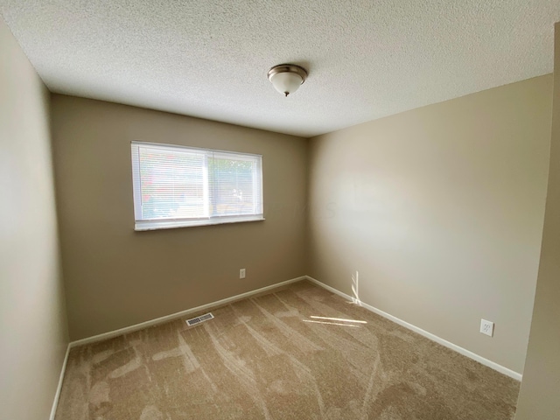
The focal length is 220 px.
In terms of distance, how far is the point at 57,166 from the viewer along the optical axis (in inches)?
73.2

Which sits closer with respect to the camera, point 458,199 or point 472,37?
point 472,37

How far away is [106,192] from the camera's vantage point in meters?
2.06

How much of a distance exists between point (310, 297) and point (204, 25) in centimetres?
298

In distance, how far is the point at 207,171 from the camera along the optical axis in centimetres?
262

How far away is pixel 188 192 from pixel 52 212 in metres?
1.11

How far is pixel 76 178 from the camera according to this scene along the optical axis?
194 centimetres

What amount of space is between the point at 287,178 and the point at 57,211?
2.52 meters

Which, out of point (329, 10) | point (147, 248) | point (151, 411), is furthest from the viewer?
point (147, 248)

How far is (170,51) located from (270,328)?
8.16 feet

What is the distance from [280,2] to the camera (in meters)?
0.98

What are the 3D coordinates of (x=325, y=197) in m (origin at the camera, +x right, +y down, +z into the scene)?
(0.68, -0.19, 3.24)

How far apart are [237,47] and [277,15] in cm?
33

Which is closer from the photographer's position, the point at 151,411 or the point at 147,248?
the point at 151,411

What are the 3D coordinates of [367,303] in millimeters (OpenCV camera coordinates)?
(1096, 1173, 2746)

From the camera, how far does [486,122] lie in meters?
1.78

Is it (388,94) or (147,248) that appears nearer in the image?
(388,94)

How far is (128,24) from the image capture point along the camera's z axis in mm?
1094

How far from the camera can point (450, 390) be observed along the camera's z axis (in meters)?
1.59

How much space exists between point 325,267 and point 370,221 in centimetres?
106

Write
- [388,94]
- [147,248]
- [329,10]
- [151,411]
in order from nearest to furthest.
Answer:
[329,10] → [151,411] → [388,94] → [147,248]

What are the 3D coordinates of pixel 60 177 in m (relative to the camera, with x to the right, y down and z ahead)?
(-1.89, -0.28, 1.88)

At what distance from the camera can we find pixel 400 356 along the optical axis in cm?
192
